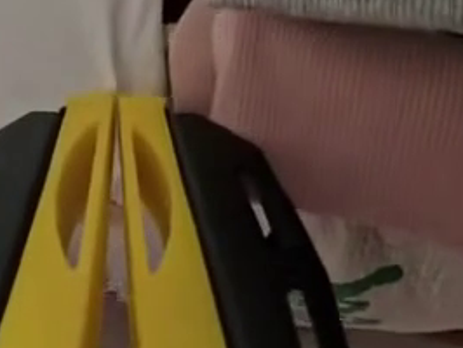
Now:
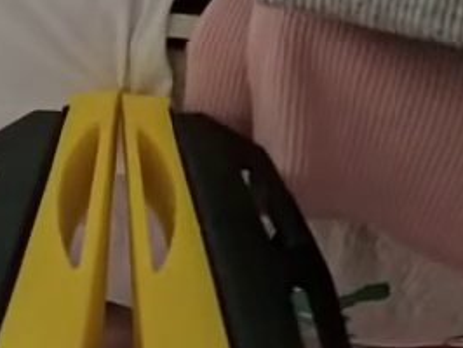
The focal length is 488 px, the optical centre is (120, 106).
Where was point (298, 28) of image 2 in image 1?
[251, 26]
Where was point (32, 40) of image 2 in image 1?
[33, 61]
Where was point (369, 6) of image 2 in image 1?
out of view
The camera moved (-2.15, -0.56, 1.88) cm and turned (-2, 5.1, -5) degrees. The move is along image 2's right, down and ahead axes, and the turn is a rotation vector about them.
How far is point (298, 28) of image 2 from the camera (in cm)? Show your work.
In image 1: (251, 26)
Lens distortion: too large to triangulate
Depth by eye ≈ 13.6 cm
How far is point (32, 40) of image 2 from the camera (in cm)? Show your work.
In image 1: (33, 61)
Lens distortion: small
With the camera's turn undone = (33, 61) rotated by (2, -5.1, 5) degrees = (-8, 33)
Disparity in x = -8 - 32 = -40 px
Pixels from centre = -8 - 120 = -128 px
Depth = (focal length · move right - pixels from centre · move ahead) / disparity = (488 · (-2.15) - (-128) · 1.88) / (-40) = (-1049.2 - (-240.64)) / (-40) = -808.56 / (-40) = 20.2 cm
